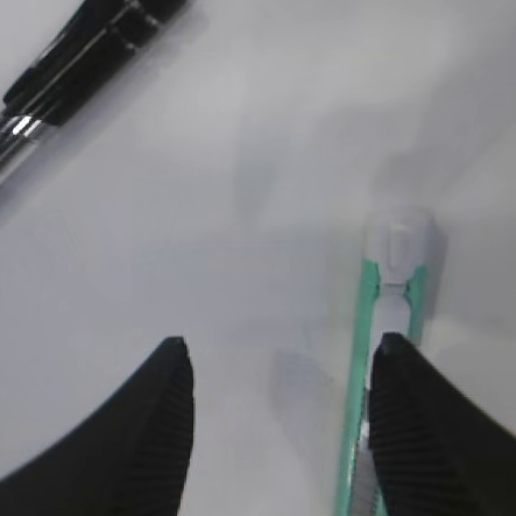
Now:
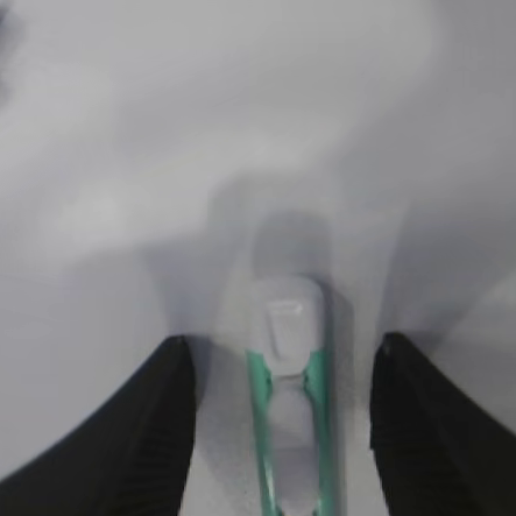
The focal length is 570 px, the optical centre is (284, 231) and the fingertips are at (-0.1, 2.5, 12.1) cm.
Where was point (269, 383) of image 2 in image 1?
[377, 288]
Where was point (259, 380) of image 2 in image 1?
[370, 284]
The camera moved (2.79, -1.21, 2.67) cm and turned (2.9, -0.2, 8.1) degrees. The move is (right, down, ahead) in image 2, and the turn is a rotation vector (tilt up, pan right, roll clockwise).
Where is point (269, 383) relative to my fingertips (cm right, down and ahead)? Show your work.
Match in image 1: (377, 288)
Lens distortion: small
Without the rotation = (377, 288) rotated by (-2.9, 0.2, -8.1) degrees = (389, 303)
Disparity in x = 389 - 269 = 120 px
Pixels from centre = 389 - 284 = 105 px
Depth = (focal length * move right - pixels from centre * move ahead) / disparity = (570 * 2.79 - 105 * 2.67) / 120 = (1590.3 - 280.35) / 120 = 1309.95 / 120 = 10.9 cm
Right of the camera = (x - centre x) * depth / focal length = (269 - 284) * 10.9 / 570 = -0.3 cm
Down from the camera = (y - centre y) * depth / focal length = (383 - 231) * 10.9 / 570 = 2.9 cm
From the fingertips = (right, down, depth) - fingertips = (-0.3, 2.9, 10.9) - (-0.1, 2.5, 12.1) = (-0.2, 0.4, -1.2) cm
Is that point where the fingertips would close? yes
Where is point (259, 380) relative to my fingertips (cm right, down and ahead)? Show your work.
Match in image 1: (370, 284)
Lens distortion: small
Without the rotation = (370, 284) rotated by (-2.9, 0.2, -8.1) degrees = (381, 300)
Disparity in x = 381 - 259 = 122 px
Pixels from centre = 381 - 284 = 97 px
Depth = (focal length * move right - pixels from centre * move ahead) / disparity = (570 * 2.79 - 97 * 2.67) / 122 = (1590.3 - 258.99) / 122 = 1331.31 / 122 = 10.9 cm
Right of the camera = (x - centre x) * depth / focal length = (259 - 284) * 10.9 / 570 = -0.5 cm
Down from the camera = (y - centre y) * depth / focal length = (380 - 231) * 10.9 / 570 = 2.8 cm
From the fingertips = (right, down, depth) - fingertips = (-0.5, 2.8, 10.9) - (-0.1, 2.5, 12.1) = (-0.4, 0.3, -1.2) cm
Is that point where the fingertips would close? yes
